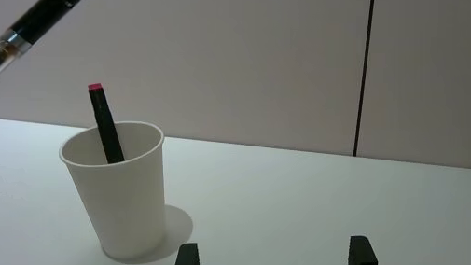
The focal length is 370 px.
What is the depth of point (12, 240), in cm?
38.8
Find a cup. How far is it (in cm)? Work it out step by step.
Position in the image: (122, 196)
Opposite edges: (84, 206), (162, 169)
Size in pixels = √((162 - 84)² + (206 - 169)²) = 86 px
Physical size ≈ 7.3 cm
Depth = focal length · physical size / size in pixels = 370 · 7.3 / 86 = 31.4 cm
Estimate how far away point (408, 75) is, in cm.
45.1
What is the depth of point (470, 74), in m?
0.431
